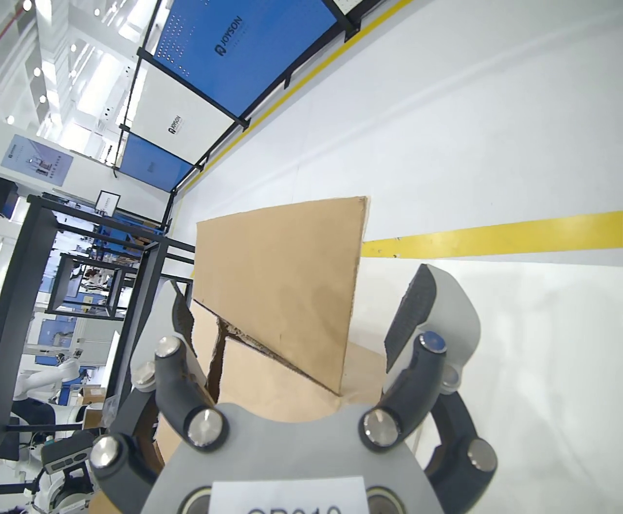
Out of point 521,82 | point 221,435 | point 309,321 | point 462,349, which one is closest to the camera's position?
point 221,435

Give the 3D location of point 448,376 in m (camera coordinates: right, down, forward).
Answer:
(0.044, 0.040, 0.073)

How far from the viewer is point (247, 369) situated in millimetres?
220

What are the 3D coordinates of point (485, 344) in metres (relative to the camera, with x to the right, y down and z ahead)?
(0.169, 0.090, 0.217)

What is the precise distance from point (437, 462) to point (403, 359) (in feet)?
0.092

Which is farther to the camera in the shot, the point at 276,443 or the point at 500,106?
the point at 500,106

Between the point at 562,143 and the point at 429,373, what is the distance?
3.383 ft

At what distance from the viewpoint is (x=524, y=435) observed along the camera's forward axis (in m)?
0.177

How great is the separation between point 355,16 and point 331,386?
94.77 inches

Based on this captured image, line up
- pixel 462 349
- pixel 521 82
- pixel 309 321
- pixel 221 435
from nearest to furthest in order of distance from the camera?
pixel 221 435, pixel 462 349, pixel 309 321, pixel 521 82

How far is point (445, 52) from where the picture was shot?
109.0 cm

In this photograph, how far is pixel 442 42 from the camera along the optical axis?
3.651ft

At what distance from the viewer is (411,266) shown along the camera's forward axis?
298mm

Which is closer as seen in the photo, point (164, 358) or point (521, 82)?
point (164, 358)

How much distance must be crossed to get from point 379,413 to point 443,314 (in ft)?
0.126

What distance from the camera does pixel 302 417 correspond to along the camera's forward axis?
157 mm

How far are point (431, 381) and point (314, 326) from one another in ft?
0.331

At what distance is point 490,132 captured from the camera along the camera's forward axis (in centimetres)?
83.4

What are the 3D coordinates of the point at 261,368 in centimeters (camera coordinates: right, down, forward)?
(-4.0, 10.4, 20.5)

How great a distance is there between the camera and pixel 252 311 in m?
0.219

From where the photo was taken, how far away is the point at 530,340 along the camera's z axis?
19.3cm

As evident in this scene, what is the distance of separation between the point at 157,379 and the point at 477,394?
10.47 inches

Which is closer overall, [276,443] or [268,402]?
[276,443]
